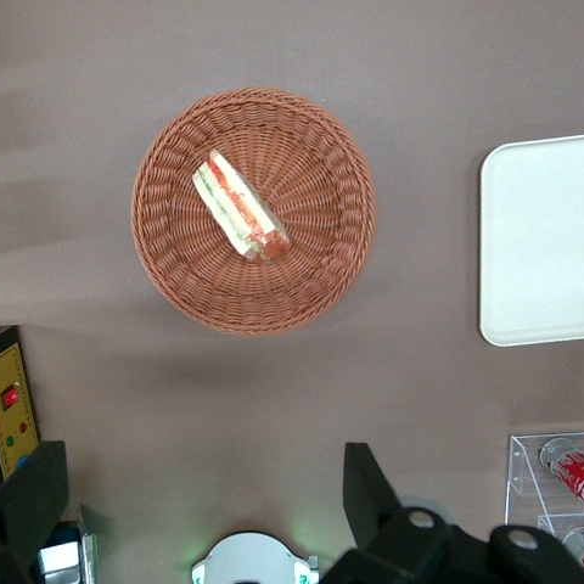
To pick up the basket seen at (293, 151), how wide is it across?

around 29.1 centimeters

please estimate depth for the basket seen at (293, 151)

around 58.7 centimeters

